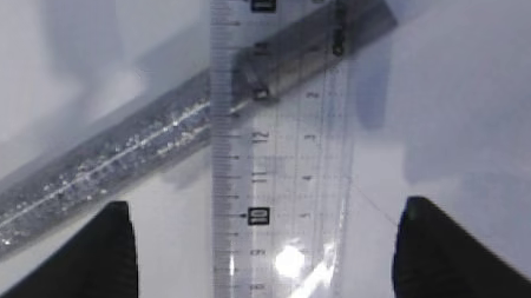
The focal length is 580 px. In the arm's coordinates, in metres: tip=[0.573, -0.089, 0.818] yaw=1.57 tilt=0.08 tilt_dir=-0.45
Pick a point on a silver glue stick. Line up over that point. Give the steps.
Silver glue stick: pixel (103, 170)
Going straight down, the gripper lands at: (265, 154)
Gap right in the image: about -0.038 m
Gap up in the image: about -0.001 m
Image right, in the arm's axes = (cos(yaw), sin(yaw)) = (cos(1.57), sin(1.57)) = (0.001, 1.000)
Image up, in the arm's axes = (-sin(yaw), cos(yaw)) = (-1.000, 0.001)
Move = gap right * image right + gap up * image up = -0.038 * (0.001, 1.000) + (-0.001) * (-1.000, 0.001) = (0.001, -0.038) m
New position = tip + move = (0.573, -0.089) + (0.001, -0.038) = (0.574, -0.127) m
Distance to move = sqrt(0.001^2 + (-0.038)^2) = 0.038 m
Lined up before moving (within 0.02 m)? 0.038 >= 0.02, so no
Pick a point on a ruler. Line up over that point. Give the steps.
Ruler: pixel (279, 224)
Going straight down, the gripper lands at: (265, 154)
Gap right in the image: about 0.004 m
Gap up in the image: about -0.020 m
Image right, in the arm's axes = (cos(yaw), sin(yaw)) = (cos(1.57), sin(1.57)) = (0.001, 1.000)
Image up, in the arm's axes = (-sin(yaw), cos(yaw)) = (-1.000, 0.001)
Move = gap right * image right + gap up * image up = 0.004 * (0.001, 1.000) + (-0.020) * (-1.000, 0.001) = (0.020, 0.004) m
New position = tip + move = (0.573, -0.089) + (0.020, 0.004) = (0.593, -0.085) m
Distance to move = sqrt(0.020^2 + 0.004^2) = 0.02040 m
Lined up before moving (within 0.02 m)? 0.02040 >= 0.02, so no
